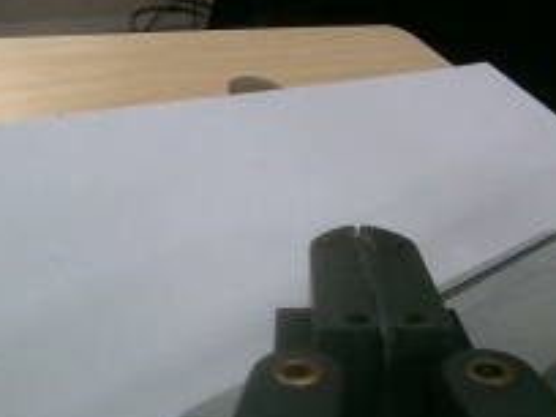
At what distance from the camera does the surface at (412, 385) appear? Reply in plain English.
The scene depth at the surface at (412, 385) is 7.7 centimeters.
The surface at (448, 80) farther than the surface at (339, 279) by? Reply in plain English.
The range offset of the surface at (448, 80) beyond the surface at (339, 279) is 38.6 centimeters.
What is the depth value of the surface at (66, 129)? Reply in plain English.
Measured from the camera, the surface at (66, 129) is 27.8 centimeters away.
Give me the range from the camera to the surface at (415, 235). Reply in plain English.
The surface at (415, 235) lies at roughly 30.8 centimeters from the camera.
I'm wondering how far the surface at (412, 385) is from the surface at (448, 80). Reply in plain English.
The surface at (448, 80) and the surface at (412, 385) sit about 43.9 centimeters from each other.
